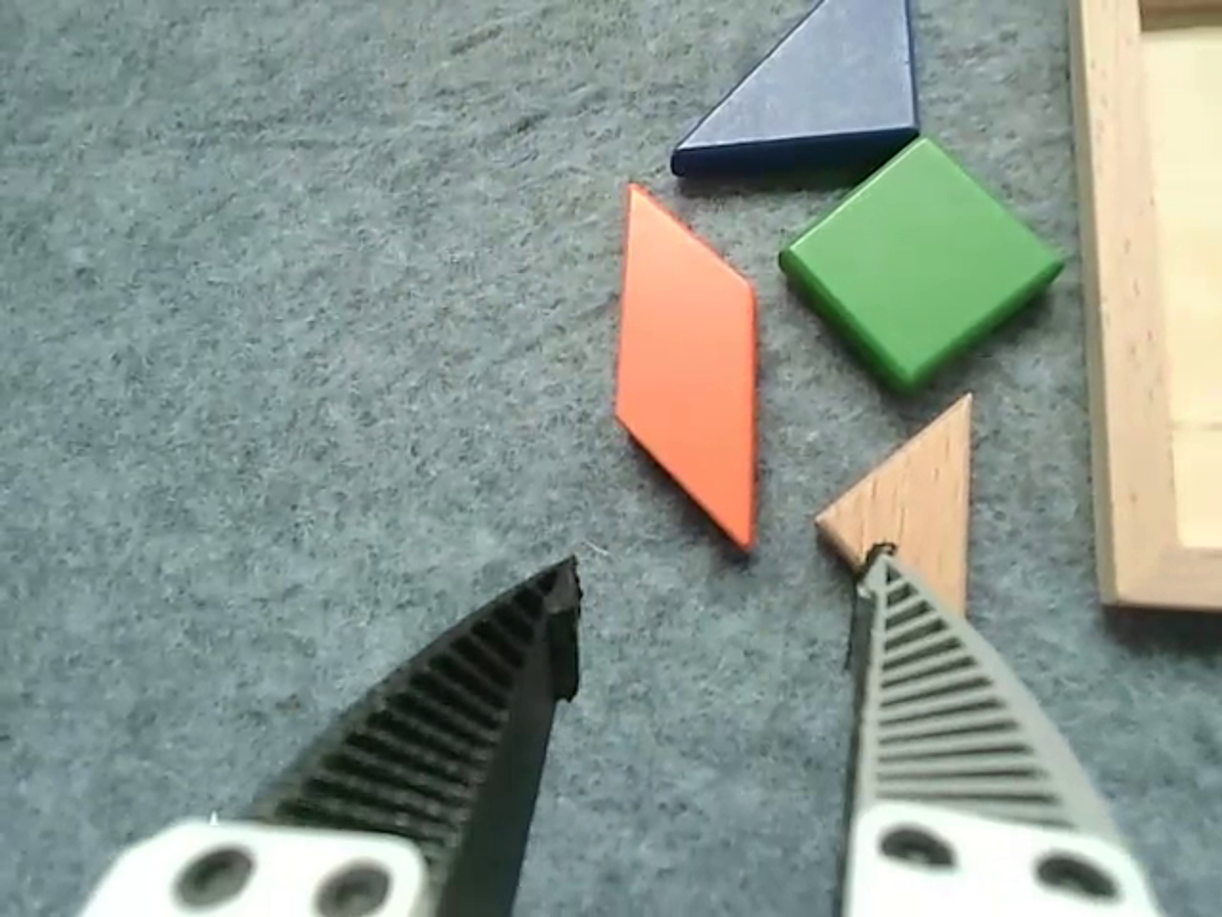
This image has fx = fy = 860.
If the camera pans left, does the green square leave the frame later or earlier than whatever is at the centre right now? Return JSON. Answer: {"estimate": "earlier"}
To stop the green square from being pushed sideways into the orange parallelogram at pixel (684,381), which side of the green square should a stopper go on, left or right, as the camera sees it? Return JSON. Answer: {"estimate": "left"}
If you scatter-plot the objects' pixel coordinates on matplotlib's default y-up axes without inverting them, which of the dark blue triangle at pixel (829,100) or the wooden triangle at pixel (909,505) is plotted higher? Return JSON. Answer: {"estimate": "the wooden triangle"}
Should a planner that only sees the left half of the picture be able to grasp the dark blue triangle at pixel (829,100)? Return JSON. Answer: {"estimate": "no"}
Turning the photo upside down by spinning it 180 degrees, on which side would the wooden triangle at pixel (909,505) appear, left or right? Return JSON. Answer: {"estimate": "left"}
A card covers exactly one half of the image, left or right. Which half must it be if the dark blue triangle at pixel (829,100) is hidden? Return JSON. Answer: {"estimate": "right"}
